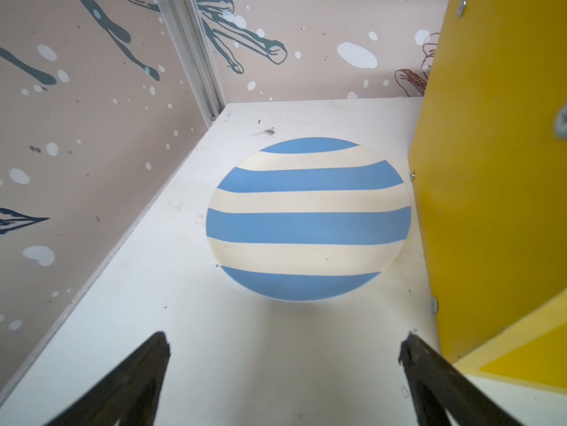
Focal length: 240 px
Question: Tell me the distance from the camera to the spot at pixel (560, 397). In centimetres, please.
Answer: Around 13.3 centimeters.

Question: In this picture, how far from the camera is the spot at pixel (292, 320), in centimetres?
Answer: Around 18.2 centimeters.

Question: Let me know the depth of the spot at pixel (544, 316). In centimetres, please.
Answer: Around 8.1 centimeters.

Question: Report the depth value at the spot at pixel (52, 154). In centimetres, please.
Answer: Around 25.4 centimeters.

